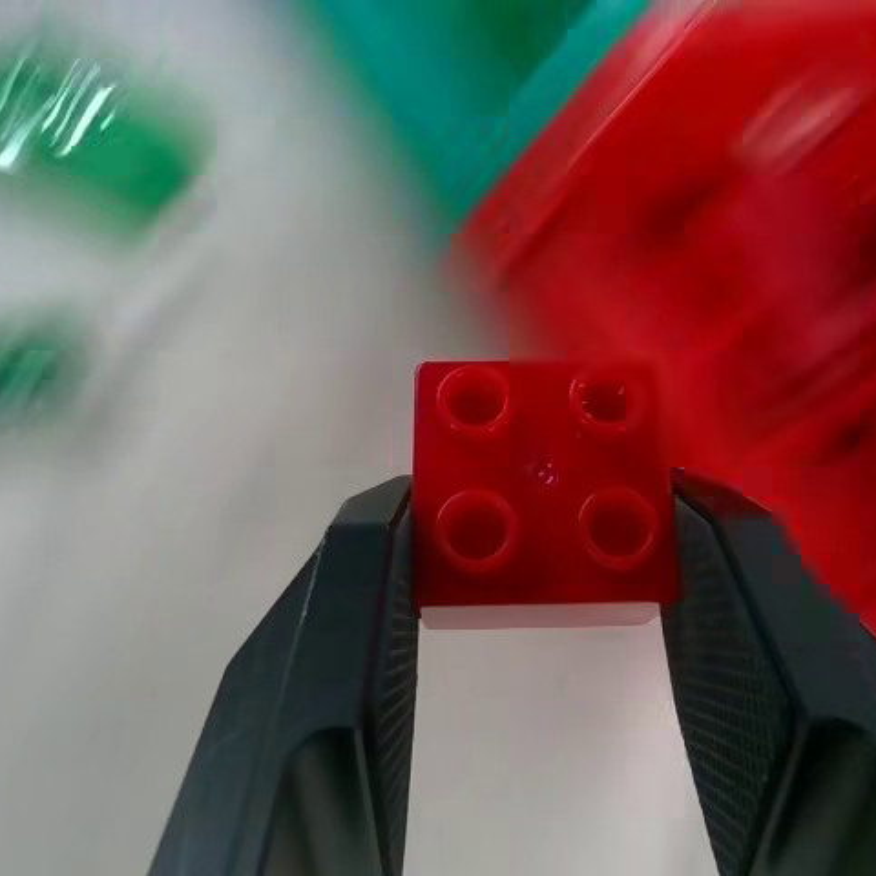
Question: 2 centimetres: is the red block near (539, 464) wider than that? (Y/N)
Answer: Y

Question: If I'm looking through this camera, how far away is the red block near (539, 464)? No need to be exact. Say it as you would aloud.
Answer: nine centimetres

